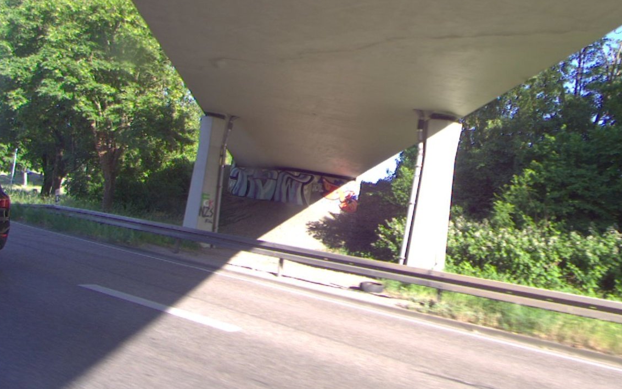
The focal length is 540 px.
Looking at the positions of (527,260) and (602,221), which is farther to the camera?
(602,221)

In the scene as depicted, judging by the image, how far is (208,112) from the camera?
20.5 meters

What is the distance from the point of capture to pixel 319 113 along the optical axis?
17.7m

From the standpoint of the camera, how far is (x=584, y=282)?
16.9 metres

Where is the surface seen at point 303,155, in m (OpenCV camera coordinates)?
(-0.31, -1.93, 28.47)

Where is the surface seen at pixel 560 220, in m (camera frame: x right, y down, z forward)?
(10.26, 1.00, 21.39)

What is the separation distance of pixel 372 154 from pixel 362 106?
28.0 ft

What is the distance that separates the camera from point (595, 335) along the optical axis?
770 centimetres

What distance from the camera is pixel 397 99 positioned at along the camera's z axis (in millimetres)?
14342

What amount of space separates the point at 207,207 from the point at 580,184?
1404 centimetres

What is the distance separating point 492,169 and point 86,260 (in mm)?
20309

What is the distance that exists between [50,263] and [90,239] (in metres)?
6.95

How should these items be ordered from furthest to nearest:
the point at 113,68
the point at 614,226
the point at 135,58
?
the point at 135,58
the point at 113,68
the point at 614,226

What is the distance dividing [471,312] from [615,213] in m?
14.0

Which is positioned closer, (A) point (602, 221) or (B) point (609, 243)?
(B) point (609, 243)

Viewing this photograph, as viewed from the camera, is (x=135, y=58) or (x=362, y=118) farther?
(x=135, y=58)

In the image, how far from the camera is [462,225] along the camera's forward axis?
842 inches

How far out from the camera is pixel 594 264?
1665 cm

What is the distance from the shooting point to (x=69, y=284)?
27.3 ft

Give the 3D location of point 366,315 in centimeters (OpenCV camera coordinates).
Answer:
(95, 195, 902)

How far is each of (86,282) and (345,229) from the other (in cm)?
2519

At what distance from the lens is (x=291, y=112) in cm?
1827

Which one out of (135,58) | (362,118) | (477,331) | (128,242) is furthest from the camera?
(135,58)
